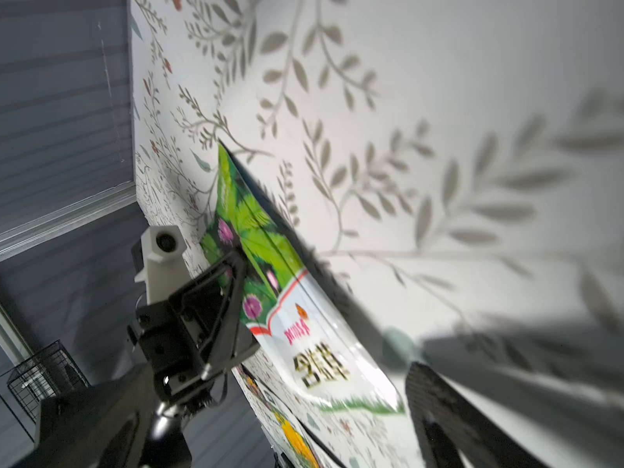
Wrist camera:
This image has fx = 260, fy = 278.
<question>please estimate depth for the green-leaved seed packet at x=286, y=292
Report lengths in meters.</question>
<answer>~0.145 meters.</answer>
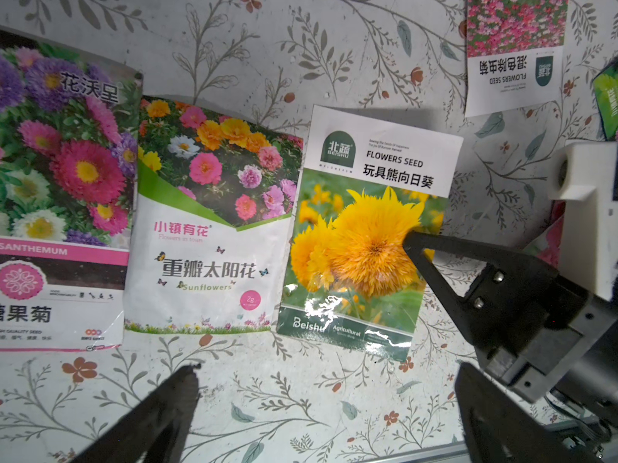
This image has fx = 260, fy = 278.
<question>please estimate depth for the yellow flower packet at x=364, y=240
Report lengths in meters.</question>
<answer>~0.203 meters.</answer>
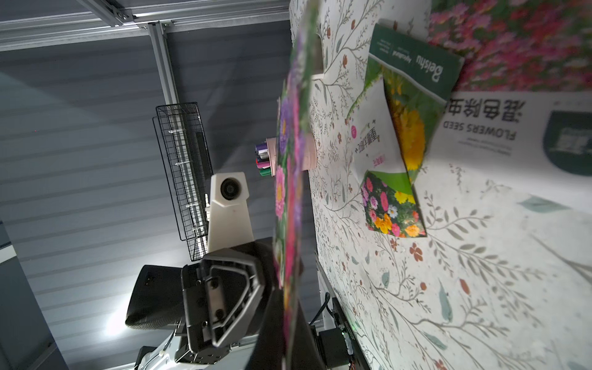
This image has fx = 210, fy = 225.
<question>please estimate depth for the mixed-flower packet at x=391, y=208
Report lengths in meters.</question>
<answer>~0.217 meters.</answer>
